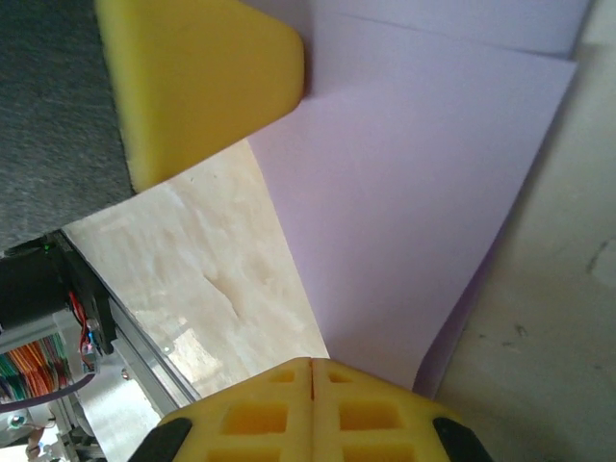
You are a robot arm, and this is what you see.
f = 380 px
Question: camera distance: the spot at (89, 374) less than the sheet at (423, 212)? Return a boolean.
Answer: false

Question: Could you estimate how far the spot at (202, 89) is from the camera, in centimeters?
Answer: From the viewpoint of this photo, the spot at (202, 89) is 6.1 cm away.

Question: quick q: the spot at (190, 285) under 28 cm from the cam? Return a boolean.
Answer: true

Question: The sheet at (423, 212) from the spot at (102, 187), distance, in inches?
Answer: The straight-line distance between the sheet at (423, 212) and the spot at (102, 187) is 2.2 in.

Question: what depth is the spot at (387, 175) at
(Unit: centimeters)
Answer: The spot at (387, 175) has a depth from the camera of 7.3 cm.

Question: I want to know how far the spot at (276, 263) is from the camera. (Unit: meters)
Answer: Seen from the camera, the spot at (276, 263) lies at a depth of 0.110 m.

